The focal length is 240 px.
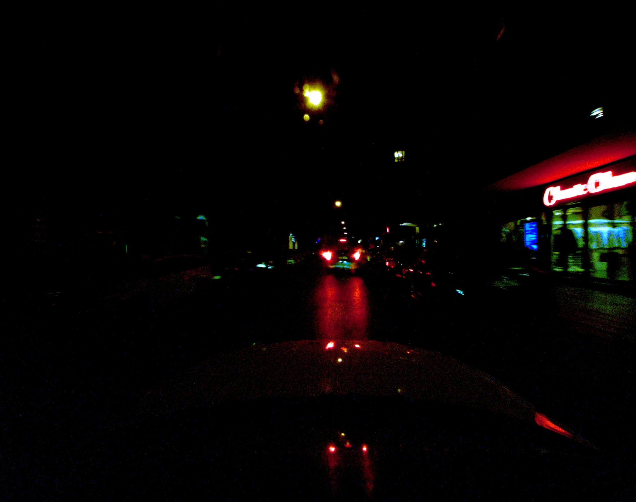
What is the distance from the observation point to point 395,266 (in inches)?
349

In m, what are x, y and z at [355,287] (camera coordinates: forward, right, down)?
(8.80, 1.38, 1.33)

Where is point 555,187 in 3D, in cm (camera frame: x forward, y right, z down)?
(777, 787, -208)

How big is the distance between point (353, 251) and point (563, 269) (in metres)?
8.38

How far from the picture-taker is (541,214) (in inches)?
341

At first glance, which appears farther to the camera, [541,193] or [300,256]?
[300,256]

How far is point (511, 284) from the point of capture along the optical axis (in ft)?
13.1

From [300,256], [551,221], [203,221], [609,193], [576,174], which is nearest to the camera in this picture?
[609,193]

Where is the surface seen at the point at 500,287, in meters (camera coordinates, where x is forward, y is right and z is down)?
(3.99, 3.07, 0.60)

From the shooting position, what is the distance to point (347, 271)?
1348 centimetres

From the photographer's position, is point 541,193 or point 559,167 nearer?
point 559,167

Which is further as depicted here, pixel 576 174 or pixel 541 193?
pixel 541 193

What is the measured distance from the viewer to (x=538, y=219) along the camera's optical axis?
871cm

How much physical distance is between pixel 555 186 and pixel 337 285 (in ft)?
26.2

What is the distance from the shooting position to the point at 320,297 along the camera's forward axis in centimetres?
723

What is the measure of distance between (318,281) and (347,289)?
2.00 metres

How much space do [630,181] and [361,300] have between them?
23.6 ft

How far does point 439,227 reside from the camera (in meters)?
18.5

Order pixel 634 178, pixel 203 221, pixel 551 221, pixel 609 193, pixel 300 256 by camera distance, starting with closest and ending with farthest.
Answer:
pixel 634 178
pixel 609 193
pixel 551 221
pixel 203 221
pixel 300 256

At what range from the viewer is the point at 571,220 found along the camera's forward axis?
9674 millimetres

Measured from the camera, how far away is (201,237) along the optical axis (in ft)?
54.4

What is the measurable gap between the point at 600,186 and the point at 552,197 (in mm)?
1477

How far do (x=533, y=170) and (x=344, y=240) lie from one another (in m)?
8.35
